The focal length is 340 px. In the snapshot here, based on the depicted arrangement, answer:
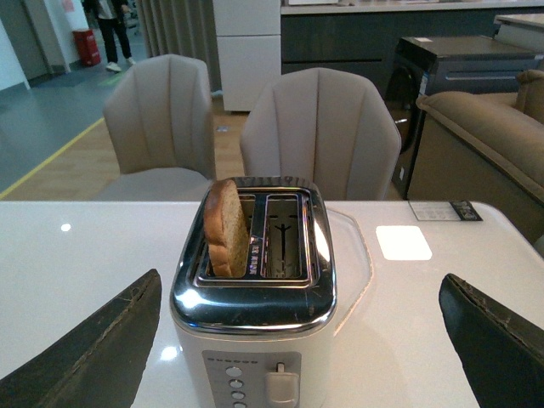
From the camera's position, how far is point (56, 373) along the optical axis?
6.2cm

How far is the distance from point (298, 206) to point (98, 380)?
351mm

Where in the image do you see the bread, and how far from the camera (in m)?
[226, 226], 0.341 m

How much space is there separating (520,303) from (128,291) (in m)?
0.630

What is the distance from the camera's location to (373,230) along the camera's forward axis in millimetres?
681

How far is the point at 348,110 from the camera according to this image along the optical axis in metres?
1.070

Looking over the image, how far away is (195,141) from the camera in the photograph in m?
1.362

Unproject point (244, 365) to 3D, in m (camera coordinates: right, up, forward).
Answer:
(-0.023, -0.132, 0.283)

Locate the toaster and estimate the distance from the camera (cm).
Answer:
[256,314], 27.5 cm

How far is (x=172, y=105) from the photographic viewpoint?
1349 mm

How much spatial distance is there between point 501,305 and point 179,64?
1.413 meters

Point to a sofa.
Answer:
[490,136]

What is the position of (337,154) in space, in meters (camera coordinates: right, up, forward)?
(0.216, 0.179, 1.131)

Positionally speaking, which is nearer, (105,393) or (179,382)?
(105,393)

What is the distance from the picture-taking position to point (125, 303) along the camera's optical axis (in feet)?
0.268

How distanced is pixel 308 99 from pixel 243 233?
794 mm

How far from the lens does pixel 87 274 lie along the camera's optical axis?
59.9cm

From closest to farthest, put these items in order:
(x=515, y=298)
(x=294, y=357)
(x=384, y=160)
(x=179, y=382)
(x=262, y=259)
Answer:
(x=294, y=357), (x=262, y=259), (x=179, y=382), (x=515, y=298), (x=384, y=160)

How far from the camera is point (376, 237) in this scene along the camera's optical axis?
663mm

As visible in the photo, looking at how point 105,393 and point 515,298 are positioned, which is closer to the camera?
point 105,393
